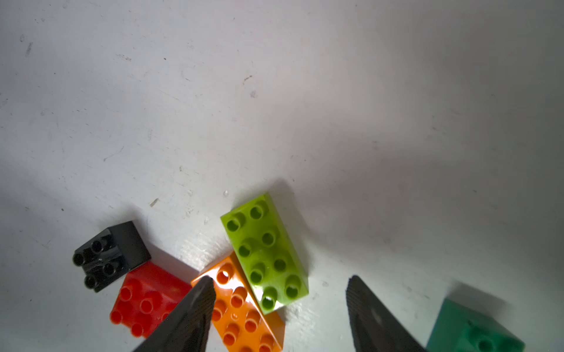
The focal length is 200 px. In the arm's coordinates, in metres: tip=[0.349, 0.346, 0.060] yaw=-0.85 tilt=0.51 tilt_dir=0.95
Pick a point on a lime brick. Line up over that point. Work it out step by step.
Lime brick: at (263, 253)
Going straight down, the gripper lands at: (286, 264)
Gap right in the picture ≈ -0.015 m
Gap up in the picture ≈ 0.006 m
Picture right, in the arm's axes = (cos(yaw), sin(yaw)) = (cos(-0.85), sin(-0.85)) = (0.660, -0.751)
Picture up, in the arm's axes = (-sin(yaw), cos(yaw)) = (0.751, 0.660)
Move = gap right · picture right + gap up · picture up = -0.015 · (0.660, -0.751) + 0.006 · (0.751, 0.660) = (-0.005, 0.015) m
New position = tip + move = (0.349, 0.346) + (-0.005, 0.015) = (0.344, 0.361) m
Length of the move = √((-0.005)² + 0.015²) = 0.016 m
Already lined up (within 0.02 m)? 0.016 < 0.02, so yes
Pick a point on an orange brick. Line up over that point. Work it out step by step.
Orange brick: at (241, 307)
Going straight down, the gripper lands at: (286, 264)
Gap right in the picture ≈ -0.027 m
Gap up in the picture ≈ -0.025 m
Picture right, in the arm's axes = (cos(yaw), sin(yaw)) = (cos(-0.85), sin(-0.85)) = (0.660, -0.751)
Picture up, in the arm's axes = (-sin(yaw), cos(yaw)) = (0.751, 0.660)
Move = gap right · picture right + gap up · picture up = -0.027 · (0.660, -0.751) + (-0.025) · (0.751, 0.660) = (-0.037, 0.004) m
New position = tip + move = (0.349, 0.346) + (-0.037, 0.004) = (0.312, 0.350) m
Length of the move = √((-0.037)² + 0.004²) = 0.037 m
Already lined up (within 0.02 m)? 0.037 ≥ 0.02, so no
